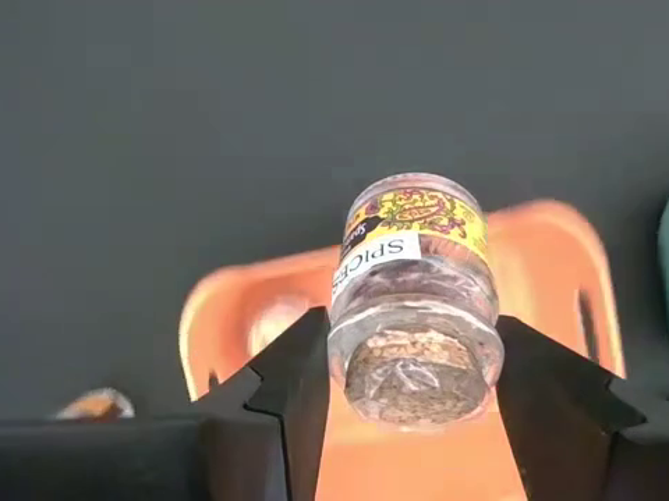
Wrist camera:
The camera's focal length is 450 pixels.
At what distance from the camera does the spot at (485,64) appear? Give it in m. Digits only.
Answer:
0.275
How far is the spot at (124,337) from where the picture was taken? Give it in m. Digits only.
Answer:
0.295
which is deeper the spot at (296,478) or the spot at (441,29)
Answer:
spot at (441,29)
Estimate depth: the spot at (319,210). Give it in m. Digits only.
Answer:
0.285
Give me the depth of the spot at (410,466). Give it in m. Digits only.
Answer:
0.258
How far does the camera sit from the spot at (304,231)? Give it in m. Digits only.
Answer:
0.286
